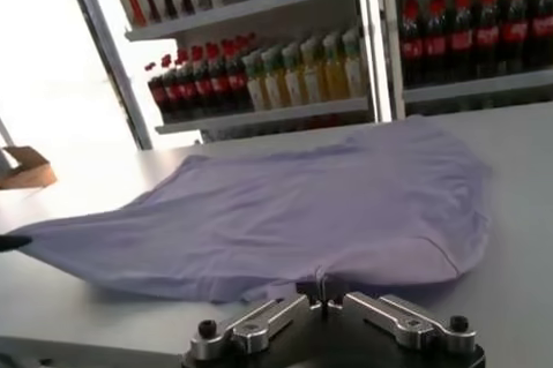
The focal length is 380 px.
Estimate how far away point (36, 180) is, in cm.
246.8
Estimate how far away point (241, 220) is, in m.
0.508
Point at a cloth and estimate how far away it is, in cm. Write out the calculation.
Location: (319, 208)
Endpoints: (31, 241), (487, 193)
Apparent span = sqrt((487 - 31)^2 + (241 - 193)^2) = 459 px
Physical span ≈ 54.2 cm
Distance from the camera = focal length * physical span / apparent span = 380 * 54.2 / 459 = 44.9 cm
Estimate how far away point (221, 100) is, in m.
1.429
